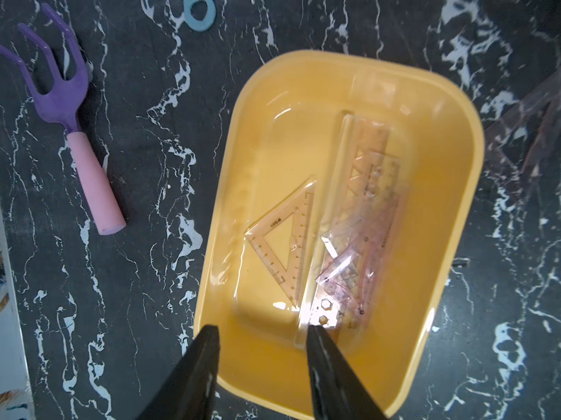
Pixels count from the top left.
Estimate the distance that separates the surface at (330, 401) and the surface at (265, 119). Give it in centimetres.
Estimated: 18.7 cm.

How far apart, point to point, are the surface at (203, 97) and the surface at (95, 39) in centimetres?
~12.8 cm

Depth-wise, the surface at (55, 378) or the surface at (203, 97): which comes first?
It's the surface at (203, 97).

how far the surface at (55, 378) from the surface at (335, 232)
Give it in centimetres.
roughly 37.5 cm

Could you estimate how far the surface at (335, 232) is from the camera in centimetres?
It's roughly 22.2 cm from the lens.

Looking at this photo, what's the depth of the surface at (265, 119) in centimetres?
That's 20.5 cm.

Give me the depth of the surface at (330, 401). Give it in centimetres.
Around 7.0 cm.

